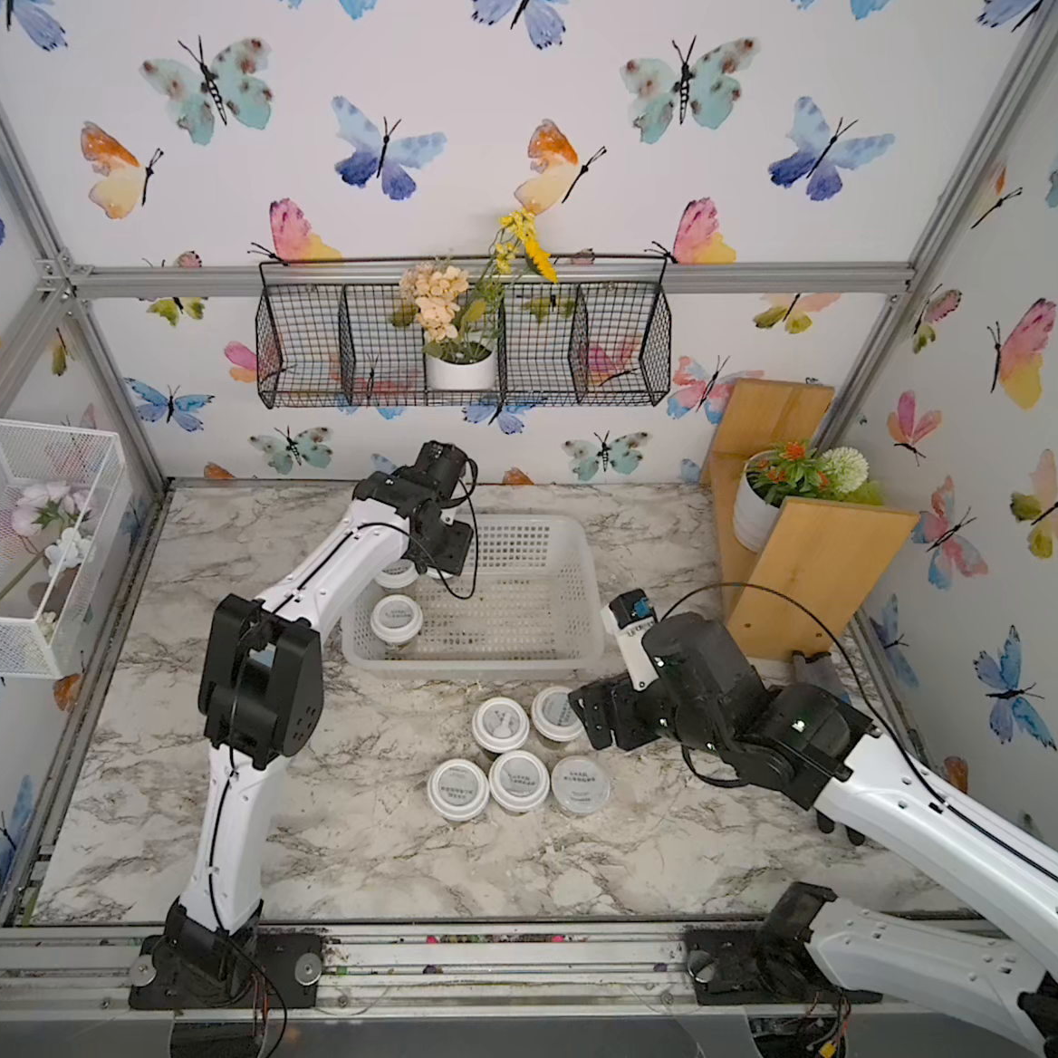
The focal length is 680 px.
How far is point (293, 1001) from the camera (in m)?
0.733
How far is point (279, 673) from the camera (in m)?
0.557
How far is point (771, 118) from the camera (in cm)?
82.9
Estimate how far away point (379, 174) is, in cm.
87.4
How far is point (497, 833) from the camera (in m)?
0.854
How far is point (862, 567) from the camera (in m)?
0.845
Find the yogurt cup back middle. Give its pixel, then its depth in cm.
(498, 724), 87.1 cm
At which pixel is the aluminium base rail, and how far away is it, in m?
(324, 971), 0.752 m
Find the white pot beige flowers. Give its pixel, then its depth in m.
(457, 312), 0.841 m
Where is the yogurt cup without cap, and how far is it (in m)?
(580, 784), 0.838 m
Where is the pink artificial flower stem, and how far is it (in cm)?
(51, 520), 76.6 cm
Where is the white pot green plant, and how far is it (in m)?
(768, 476), 0.943 m
